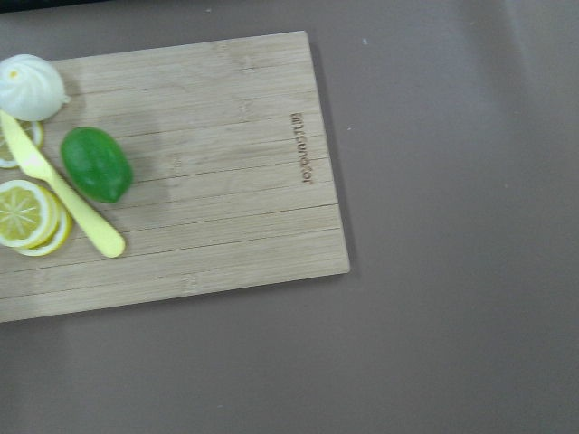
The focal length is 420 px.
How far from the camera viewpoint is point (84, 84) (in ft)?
1.307

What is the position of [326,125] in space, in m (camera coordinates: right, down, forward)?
(0.035, -0.093, 0.413)

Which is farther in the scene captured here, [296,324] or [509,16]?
[509,16]

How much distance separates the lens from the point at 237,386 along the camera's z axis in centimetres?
37.9

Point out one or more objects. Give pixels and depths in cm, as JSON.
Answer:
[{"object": "board", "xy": [181, 171], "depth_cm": 39.0}]

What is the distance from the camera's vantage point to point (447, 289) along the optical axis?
1.291 feet

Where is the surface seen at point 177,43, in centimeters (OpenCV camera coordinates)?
(-11.2, -17.6, 42.1)

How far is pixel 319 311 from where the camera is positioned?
1.278 feet

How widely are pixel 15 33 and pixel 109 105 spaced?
0.437ft

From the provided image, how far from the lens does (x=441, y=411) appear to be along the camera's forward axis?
0.379 metres

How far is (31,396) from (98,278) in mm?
122

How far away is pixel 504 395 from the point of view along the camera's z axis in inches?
15.02

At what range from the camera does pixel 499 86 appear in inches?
16.61

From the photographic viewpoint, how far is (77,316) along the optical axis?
0.384 metres

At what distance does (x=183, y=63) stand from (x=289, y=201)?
16.8 centimetres

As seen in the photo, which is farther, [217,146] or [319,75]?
[319,75]

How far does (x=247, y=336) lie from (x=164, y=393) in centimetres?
8.9
